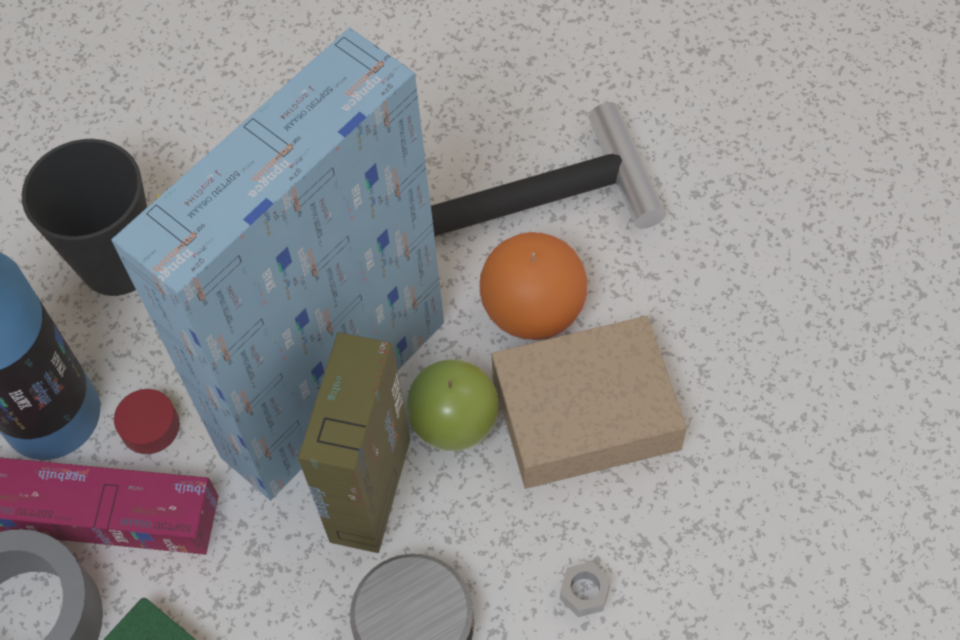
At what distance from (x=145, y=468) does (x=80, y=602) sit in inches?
5.06

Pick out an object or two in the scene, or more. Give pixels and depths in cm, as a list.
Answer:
- nut [588,574]: 103.1 cm

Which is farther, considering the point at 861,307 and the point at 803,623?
the point at 861,307

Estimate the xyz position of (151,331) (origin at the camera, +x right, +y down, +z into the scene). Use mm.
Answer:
(-259, 9, 1146)

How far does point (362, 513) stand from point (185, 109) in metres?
0.442

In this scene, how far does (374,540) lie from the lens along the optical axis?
1029mm

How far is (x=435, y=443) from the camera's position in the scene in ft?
3.469

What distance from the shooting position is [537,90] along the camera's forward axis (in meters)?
1.243

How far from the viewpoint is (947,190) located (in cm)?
118.3

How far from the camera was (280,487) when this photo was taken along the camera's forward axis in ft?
3.528

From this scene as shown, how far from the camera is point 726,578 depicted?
1038mm

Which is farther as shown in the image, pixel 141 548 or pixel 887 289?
pixel 887 289

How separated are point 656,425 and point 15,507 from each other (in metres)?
0.462

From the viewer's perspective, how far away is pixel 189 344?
87.0 cm

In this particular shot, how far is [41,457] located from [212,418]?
18.0 cm

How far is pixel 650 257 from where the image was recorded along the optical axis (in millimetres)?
1163

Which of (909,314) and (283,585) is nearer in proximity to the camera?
(283,585)

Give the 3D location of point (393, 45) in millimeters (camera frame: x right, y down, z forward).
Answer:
(-75, -239, 1270)
